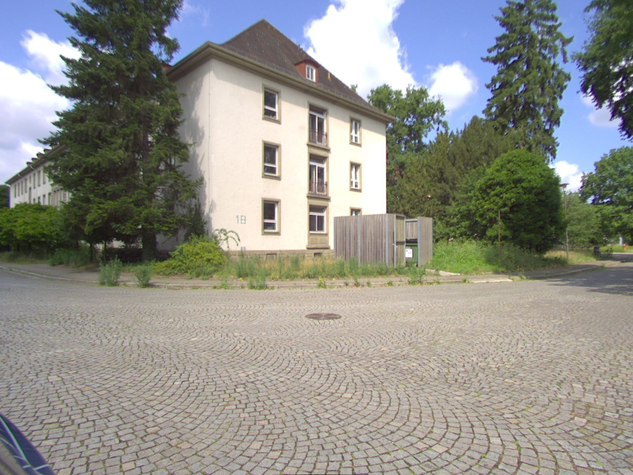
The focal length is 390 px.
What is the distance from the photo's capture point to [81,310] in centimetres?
877

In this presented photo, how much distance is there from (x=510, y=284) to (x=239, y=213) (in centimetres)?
1504

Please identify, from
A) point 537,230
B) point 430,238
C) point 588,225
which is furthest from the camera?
point 588,225

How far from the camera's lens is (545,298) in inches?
403

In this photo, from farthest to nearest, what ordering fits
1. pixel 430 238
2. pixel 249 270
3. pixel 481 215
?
pixel 481 215 → pixel 430 238 → pixel 249 270

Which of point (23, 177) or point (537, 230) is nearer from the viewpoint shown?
point (537, 230)

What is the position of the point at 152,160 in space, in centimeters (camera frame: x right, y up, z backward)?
(-799, 363, -1935)

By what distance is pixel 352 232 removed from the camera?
19116 millimetres

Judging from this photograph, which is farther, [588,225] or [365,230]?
[588,225]

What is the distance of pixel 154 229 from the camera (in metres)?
18.9

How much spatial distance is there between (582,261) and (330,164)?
20.1 m

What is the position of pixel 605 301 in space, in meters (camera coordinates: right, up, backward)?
(7.18, -1.55, -9.71)

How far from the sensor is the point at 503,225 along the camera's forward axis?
23451 millimetres

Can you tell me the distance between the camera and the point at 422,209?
36713mm

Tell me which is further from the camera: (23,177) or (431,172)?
(23,177)

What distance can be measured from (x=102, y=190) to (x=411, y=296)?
588 inches

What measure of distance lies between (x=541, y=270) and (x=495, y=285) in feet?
26.6

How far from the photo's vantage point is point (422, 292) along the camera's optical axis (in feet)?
39.2

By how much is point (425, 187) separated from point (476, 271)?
16.3 m

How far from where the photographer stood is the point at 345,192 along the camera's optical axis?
3010 cm

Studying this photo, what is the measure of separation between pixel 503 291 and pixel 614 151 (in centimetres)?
7439

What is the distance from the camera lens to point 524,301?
9924mm

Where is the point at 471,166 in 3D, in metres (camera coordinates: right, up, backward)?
(12.95, 5.74, -32.70)
